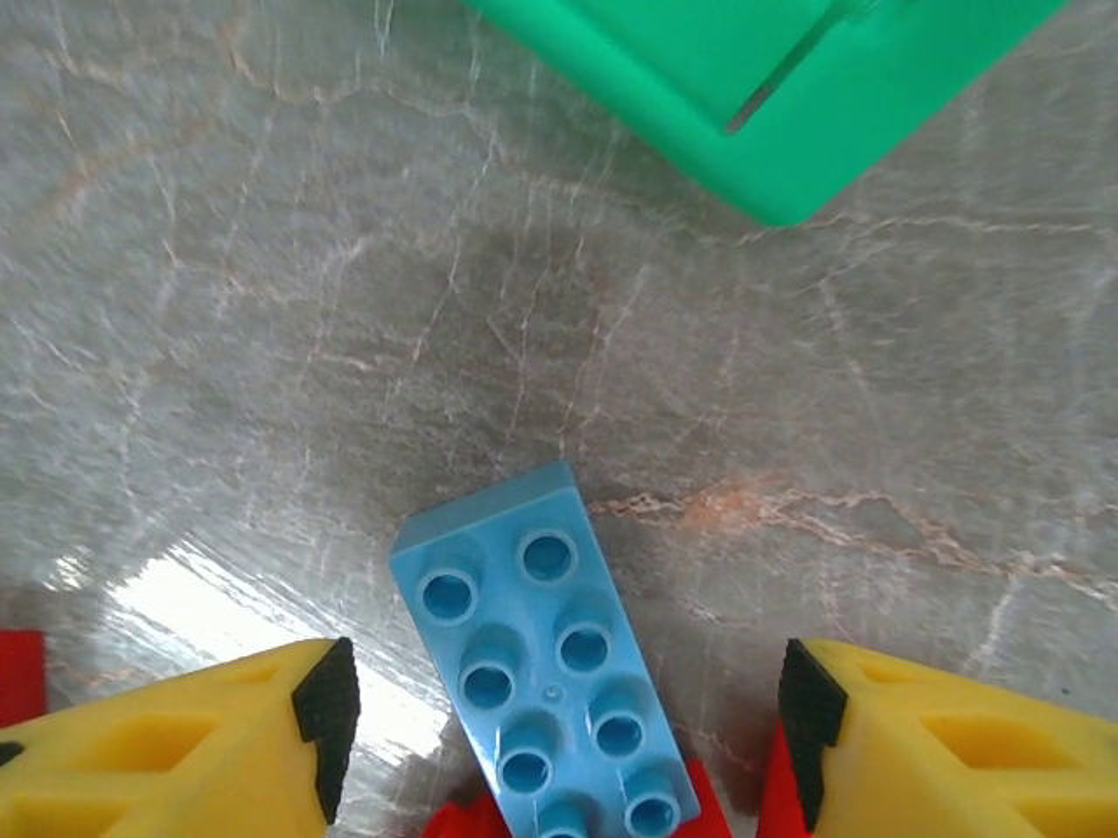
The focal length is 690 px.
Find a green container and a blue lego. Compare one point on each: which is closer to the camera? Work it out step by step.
Green container: pixel (774, 100), depth ≈ 7.8 cm
Blue lego: pixel (502, 576), depth ≈ 10.7 cm
Comparison: 7.8 < 10.7
Answer: green container
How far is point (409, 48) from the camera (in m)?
0.111
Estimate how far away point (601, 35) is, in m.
0.080
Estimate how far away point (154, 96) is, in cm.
11.0
